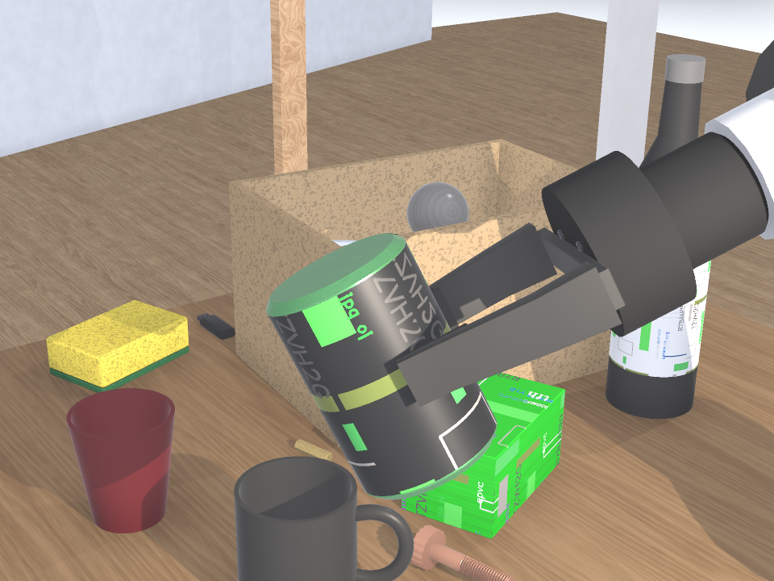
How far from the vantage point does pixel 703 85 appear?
17.377ft

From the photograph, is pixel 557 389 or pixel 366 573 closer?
pixel 366 573

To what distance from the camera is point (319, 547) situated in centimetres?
71.3

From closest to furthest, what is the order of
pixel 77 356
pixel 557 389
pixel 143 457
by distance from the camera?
pixel 143 457 < pixel 557 389 < pixel 77 356

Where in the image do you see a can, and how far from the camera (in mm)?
[359,372], 529 mm

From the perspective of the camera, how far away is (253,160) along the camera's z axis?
4.097m

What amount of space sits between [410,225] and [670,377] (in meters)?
0.265

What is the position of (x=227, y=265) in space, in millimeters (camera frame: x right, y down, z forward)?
(-432, -69, 3176)

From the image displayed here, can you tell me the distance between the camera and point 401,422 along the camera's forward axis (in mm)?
535

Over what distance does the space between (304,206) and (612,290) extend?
23.75 inches

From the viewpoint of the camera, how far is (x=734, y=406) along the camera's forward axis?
1.024 metres

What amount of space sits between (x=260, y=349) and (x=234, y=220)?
0.118 metres

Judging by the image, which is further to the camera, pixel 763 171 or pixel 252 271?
pixel 252 271

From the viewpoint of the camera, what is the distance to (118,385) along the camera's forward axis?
3.415 feet

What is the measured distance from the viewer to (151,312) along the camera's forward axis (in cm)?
110.5

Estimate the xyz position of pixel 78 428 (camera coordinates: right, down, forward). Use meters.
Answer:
(-0.220, 0.099, 0.836)

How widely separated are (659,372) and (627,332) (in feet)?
1.463

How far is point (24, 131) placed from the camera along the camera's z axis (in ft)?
13.664

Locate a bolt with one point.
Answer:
[459, 562]
